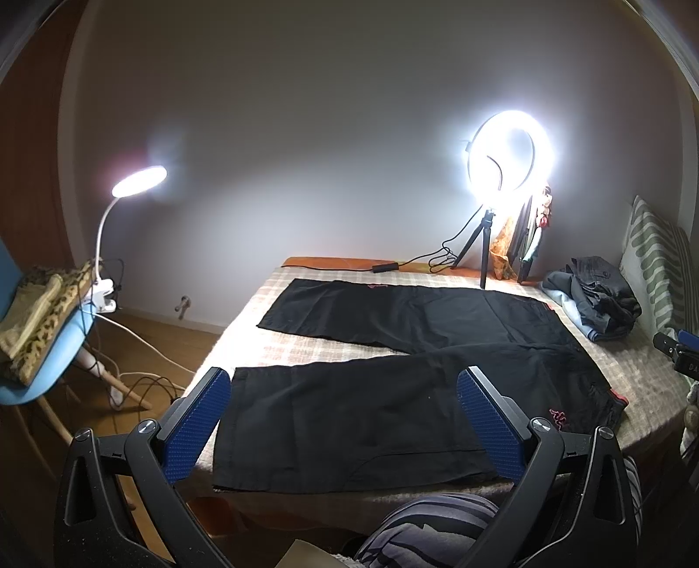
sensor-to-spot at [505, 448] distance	6.4 cm
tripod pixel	[486, 234]
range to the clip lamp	28.7 cm
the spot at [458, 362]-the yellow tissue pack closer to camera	no yellow tissue pack in view
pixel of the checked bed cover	[305, 345]
